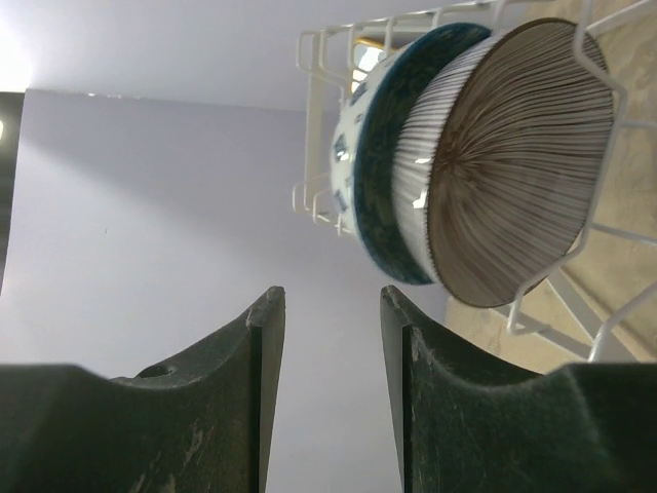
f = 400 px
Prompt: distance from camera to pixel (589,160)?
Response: 17.4 cm

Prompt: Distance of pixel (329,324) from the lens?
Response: 76.5 cm

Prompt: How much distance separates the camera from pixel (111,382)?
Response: 4.1 cm

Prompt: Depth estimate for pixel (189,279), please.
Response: 80.3 cm

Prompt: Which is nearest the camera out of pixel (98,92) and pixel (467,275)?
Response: pixel (467,275)

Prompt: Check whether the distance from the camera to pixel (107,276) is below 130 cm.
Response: yes

